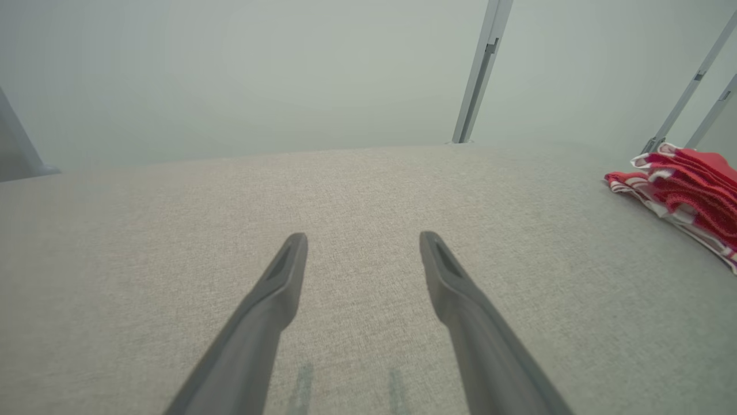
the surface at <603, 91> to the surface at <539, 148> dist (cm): 68
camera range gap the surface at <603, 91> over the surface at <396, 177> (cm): 55
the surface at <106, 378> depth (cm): 14
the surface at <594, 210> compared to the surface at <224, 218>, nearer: surface at <224, 218>
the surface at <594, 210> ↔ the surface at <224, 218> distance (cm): 38
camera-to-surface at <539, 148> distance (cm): 48
